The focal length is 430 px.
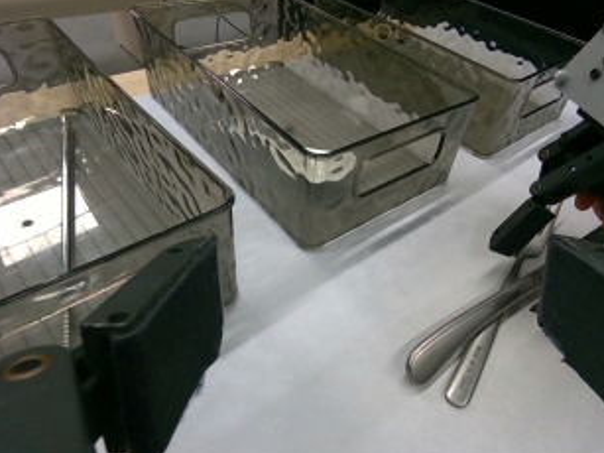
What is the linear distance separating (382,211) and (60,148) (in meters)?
0.254

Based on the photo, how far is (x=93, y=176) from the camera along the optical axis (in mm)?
325

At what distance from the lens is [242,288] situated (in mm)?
258

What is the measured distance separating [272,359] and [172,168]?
4.81 inches

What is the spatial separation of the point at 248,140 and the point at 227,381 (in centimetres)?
14.8

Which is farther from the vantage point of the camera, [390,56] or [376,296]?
[390,56]

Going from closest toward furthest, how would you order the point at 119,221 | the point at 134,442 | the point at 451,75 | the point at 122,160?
1. the point at 134,442
2. the point at 119,221
3. the point at 122,160
4. the point at 451,75

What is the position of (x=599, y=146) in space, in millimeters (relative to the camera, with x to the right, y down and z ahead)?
(162, -44, 216)

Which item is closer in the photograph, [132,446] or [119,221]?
[132,446]

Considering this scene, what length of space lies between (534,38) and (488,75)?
0.154 metres

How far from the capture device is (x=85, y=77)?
324mm

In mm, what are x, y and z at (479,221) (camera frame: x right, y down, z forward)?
(135, -4, 311)

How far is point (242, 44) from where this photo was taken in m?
0.453

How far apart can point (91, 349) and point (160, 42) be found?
33.1 cm

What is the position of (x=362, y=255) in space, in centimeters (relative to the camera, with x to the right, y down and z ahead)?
(4.1, 1.9, 28.2)

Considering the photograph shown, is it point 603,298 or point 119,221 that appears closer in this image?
point 603,298

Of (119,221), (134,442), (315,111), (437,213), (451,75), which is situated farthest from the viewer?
(315,111)

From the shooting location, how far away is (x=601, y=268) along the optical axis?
7.1cm

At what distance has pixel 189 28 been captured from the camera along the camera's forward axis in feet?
1.350

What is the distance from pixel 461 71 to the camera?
35.4cm

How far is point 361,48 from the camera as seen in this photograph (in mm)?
374

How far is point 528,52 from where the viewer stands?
0.441 metres

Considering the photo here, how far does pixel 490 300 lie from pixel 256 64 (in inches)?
13.90
